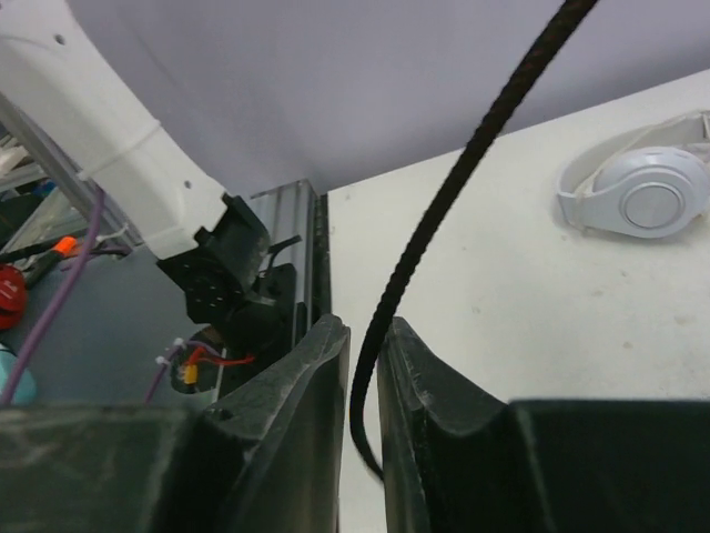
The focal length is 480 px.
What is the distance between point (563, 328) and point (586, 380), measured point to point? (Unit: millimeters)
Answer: about 52 millimeters
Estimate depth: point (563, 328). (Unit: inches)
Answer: about 15.5 inches
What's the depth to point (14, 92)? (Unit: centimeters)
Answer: about 31.3 centimeters
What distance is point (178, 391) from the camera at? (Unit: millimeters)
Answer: about 484 millimeters
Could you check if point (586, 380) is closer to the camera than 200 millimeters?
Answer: nope
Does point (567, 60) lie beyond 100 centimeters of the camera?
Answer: nope
